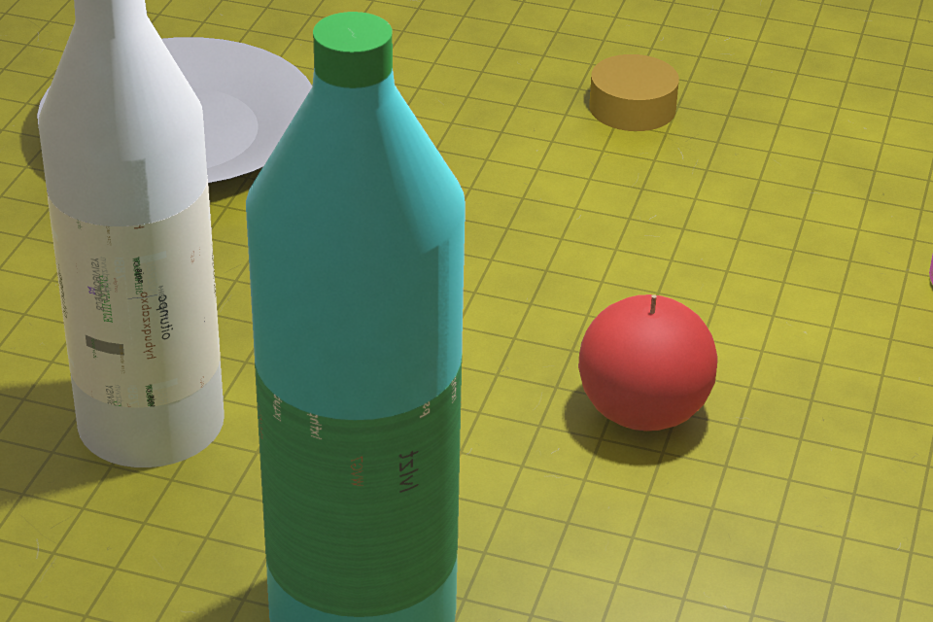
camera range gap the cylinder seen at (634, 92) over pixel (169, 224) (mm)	332
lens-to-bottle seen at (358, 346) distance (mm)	815
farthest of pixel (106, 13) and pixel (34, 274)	pixel (34, 274)
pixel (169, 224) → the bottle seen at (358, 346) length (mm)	182
